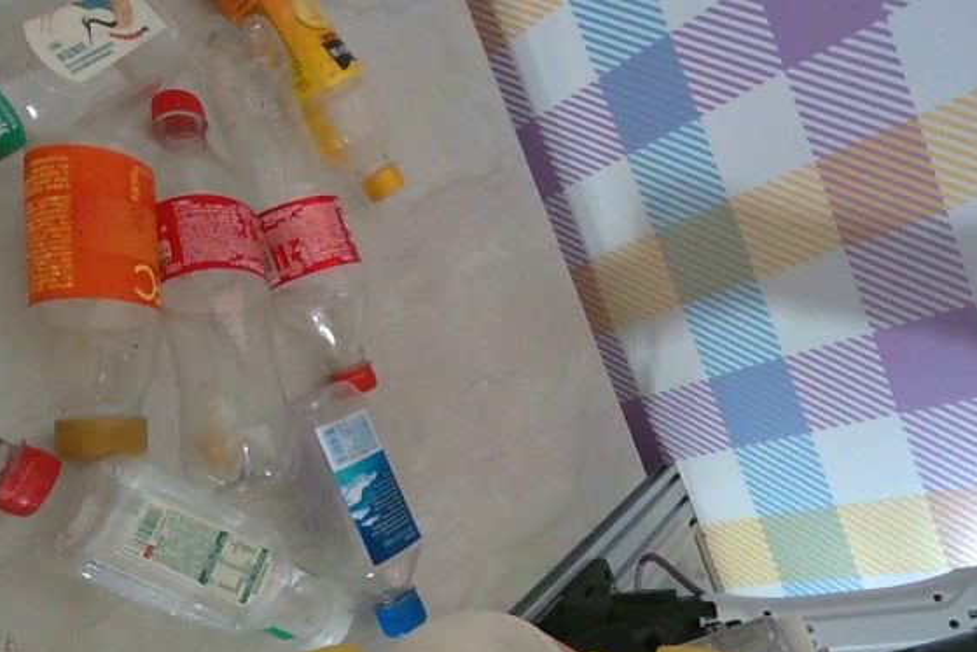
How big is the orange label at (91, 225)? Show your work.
Actual size ≈ 7.5 cm
Endpoints: (91, 147), (91, 298)
Size in pixels = 298 - 147 = 151 px
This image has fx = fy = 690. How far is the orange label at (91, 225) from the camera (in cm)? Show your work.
Distance from the camera = focal length * actual size / size in pixels = 690 * 7.5 / 151 = 34.3 cm
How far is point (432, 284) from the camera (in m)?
0.582
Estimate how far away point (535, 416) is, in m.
0.649
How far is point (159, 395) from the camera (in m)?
0.389
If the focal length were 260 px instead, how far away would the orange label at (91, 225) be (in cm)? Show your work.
Distance from the camera = focal length * actual size / size in pixels = 260 * 7.5 / 151 = 12.9 cm
